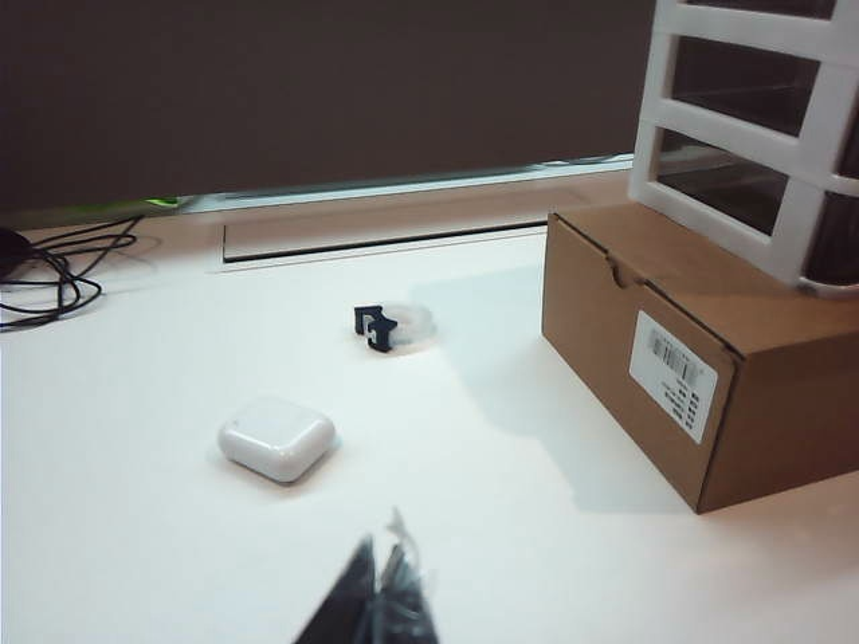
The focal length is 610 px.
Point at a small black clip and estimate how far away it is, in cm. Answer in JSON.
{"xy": [379, 326], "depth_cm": 40.7}
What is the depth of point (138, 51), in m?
0.57
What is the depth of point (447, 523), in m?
0.29
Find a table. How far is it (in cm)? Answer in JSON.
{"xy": [538, 564], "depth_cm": 26.7}
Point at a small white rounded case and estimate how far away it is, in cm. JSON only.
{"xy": [275, 438], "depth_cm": 31.1}
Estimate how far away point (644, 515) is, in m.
0.29
